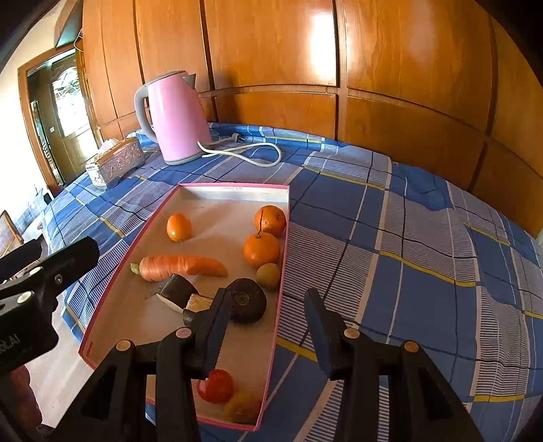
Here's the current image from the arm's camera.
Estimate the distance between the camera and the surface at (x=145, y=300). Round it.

0.20 metres

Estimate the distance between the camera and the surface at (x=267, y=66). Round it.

0.40 metres

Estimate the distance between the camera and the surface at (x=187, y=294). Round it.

0.18 metres

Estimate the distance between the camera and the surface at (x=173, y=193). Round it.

0.31 metres

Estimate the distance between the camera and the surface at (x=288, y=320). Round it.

0.19 metres

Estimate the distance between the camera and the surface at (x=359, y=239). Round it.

0.26 metres

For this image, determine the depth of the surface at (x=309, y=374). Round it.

0.15 metres

